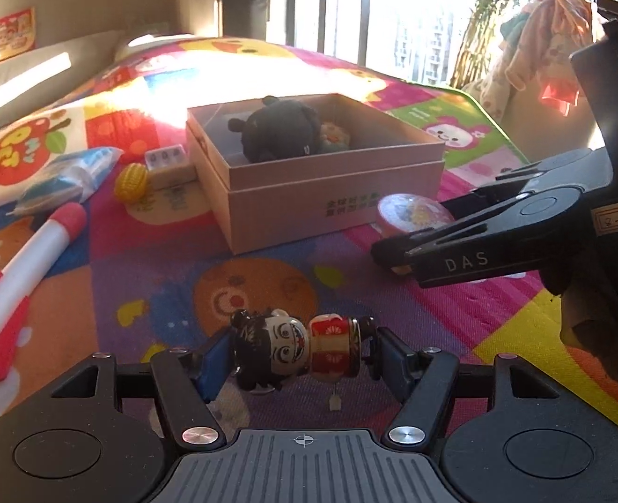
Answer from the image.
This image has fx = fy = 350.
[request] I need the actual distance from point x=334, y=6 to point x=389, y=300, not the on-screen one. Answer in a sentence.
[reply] The distance separating point x=334, y=6 and point x=389, y=300 is roughly 362.8 cm.
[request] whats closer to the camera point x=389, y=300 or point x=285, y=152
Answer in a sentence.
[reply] The nearer to the camera, of point x=389, y=300 and point x=285, y=152, is point x=389, y=300.
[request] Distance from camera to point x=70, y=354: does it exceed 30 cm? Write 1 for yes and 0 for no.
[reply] 0
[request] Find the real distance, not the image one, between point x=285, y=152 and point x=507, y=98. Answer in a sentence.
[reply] The vector from point x=285, y=152 to point x=507, y=98 has a length of 91.7 cm.
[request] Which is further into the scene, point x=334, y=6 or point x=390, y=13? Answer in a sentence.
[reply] As for point x=334, y=6 and point x=390, y=13, the farther away is point x=334, y=6.
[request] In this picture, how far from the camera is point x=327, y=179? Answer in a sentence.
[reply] Point x=327, y=179 has a depth from the camera of 25.2 cm.
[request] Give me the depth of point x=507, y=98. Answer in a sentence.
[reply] From the lens, point x=507, y=98 is about 88.4 cm away.
